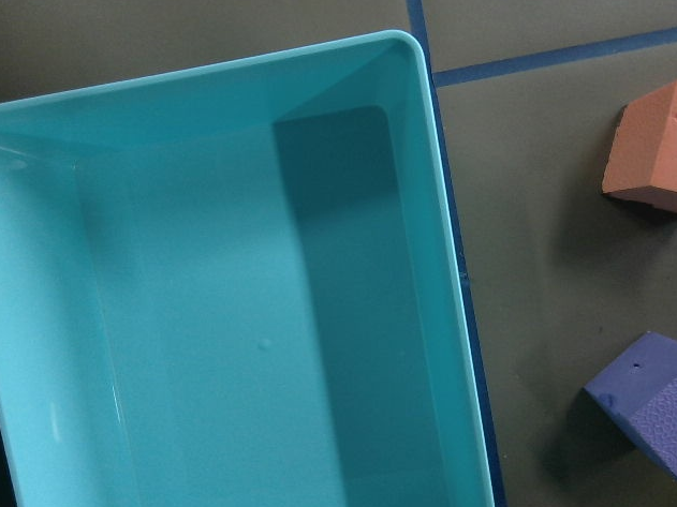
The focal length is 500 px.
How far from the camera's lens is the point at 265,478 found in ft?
1.140

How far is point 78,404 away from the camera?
0.318 metres

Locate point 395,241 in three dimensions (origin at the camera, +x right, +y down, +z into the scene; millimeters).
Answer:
(38, -8, 337)

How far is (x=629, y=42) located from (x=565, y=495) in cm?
31.1

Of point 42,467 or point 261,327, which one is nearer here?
point 42,467

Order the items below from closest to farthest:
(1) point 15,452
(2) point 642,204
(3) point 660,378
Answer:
(1) point 15,452 < (3) point 660,378 < (2) point 642,204

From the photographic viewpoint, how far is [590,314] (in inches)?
13.37

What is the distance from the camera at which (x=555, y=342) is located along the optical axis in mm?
341

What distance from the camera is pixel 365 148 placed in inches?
13.18

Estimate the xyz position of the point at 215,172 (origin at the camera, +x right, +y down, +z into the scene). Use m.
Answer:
(-0.083, -0.055, 0.338)

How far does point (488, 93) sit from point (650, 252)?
0.502 feet

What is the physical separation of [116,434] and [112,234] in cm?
13.8

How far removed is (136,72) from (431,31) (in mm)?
200

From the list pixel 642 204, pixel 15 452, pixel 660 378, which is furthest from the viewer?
pixel 642 204

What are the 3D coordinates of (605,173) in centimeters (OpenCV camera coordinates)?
(17.8, -5.4, 33.3)

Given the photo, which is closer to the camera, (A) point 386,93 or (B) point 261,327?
(A) point 386,93

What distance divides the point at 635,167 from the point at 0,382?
0.376 metres

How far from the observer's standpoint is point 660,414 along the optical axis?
0.948ft

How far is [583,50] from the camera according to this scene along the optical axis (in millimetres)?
330

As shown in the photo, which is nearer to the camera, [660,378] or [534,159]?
[660,378]

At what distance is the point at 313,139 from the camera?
0.335 m

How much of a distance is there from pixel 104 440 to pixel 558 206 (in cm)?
34.3

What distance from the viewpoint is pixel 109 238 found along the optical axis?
34.1 cm
